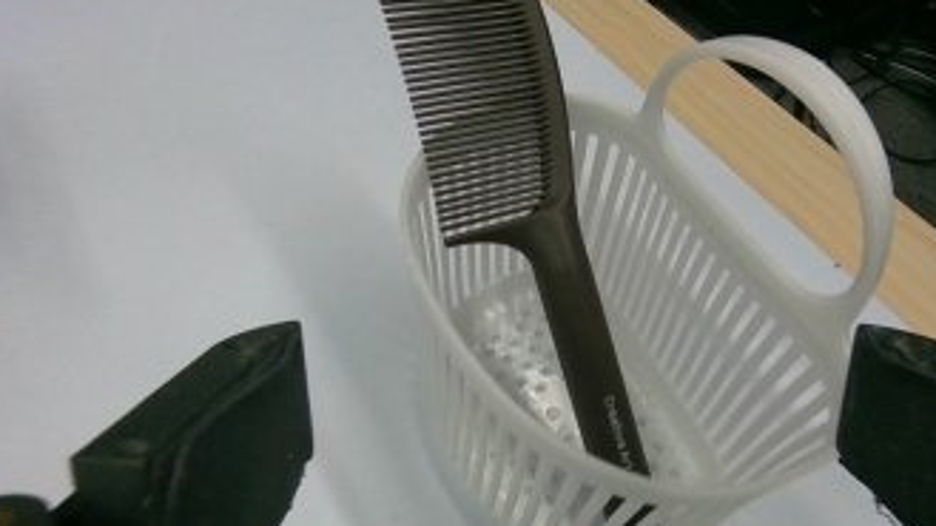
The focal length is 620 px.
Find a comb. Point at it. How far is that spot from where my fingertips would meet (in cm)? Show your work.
Where the fingertips would meet: pixel (571, 348), depth ≈ 11.2 cm
Comb: pixel (490, 129), depth ≈ 15.4 cm
Forward = object depth − fingertip depth = 15.4 − 11.2 = 4.2 cm
Right of the fingertips ≈ -1.7 cm
Down from the fingertips ≈ -5.2 cm
Straight-line distance = √(forward² + right² + down²) = √(4.2² + (-1.7)² + (-5.2)²) = 6.9 cm
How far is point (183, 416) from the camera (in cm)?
6.3
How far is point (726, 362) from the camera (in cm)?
20.5
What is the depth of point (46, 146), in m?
0.305
